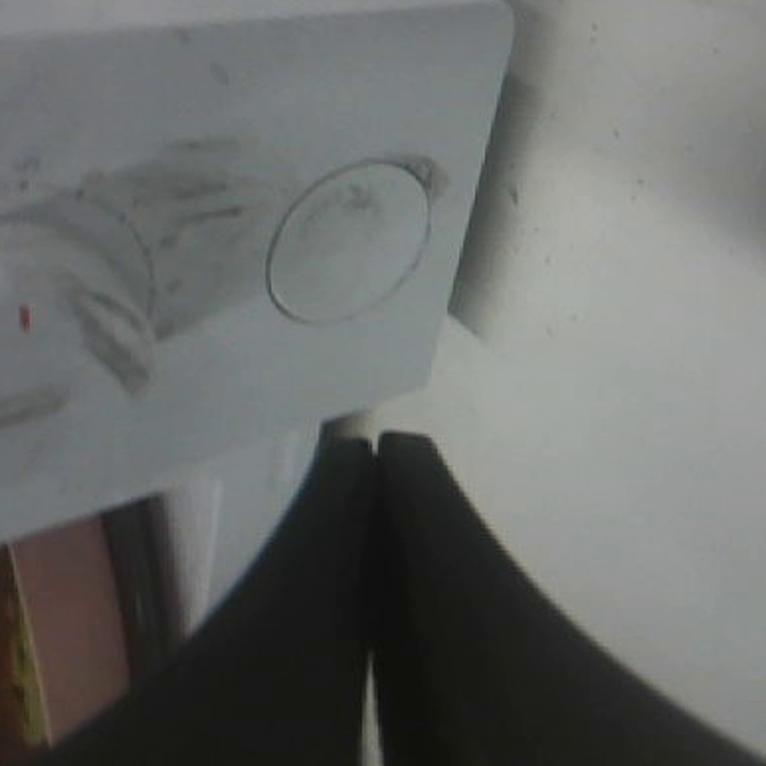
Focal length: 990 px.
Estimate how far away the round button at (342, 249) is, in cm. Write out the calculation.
Physical size ≈ 3.5 cm
Edge pixels: (281, 311), (415, 176)
Apparent size = √((415 - 281)² + (311 - 176)²) = 190 px
Distance = focal length × physical size / apparent size = 990 × 3.5 / 190 = 18.2 cm
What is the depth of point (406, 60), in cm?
16.4
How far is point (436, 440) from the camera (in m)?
0.253
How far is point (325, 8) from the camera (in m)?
0.152
